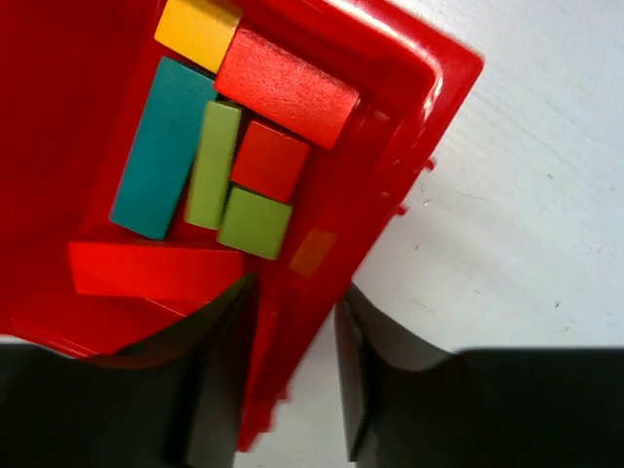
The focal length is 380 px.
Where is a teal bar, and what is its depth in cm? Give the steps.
Location: (163, 150)
Edges: (133, 231), (191, 70)
Size in the image = √((191 - 133)² + (231 - 70)²) = 171 px
True size ≈ 7.1 cm
Distance = focal length · true size / size in the image = 380 · 7.1 / 171 = 15.8 cm
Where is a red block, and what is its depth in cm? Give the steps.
Location: (260, 75)
Edges: (227, 57), (345, 120)
Size in the image = √((345 - 227)² + (120 - 57)²) = 134 px
True size ≈ 4.8 cm
Distance = focal length · true size / size in the image = 380 · 4.8 / 134 = 13.6 cm
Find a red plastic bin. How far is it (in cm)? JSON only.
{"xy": [81, 60], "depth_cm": 13.5}
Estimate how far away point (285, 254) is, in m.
0.17
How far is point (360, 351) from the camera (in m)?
0.08
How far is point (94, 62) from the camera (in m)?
0.14
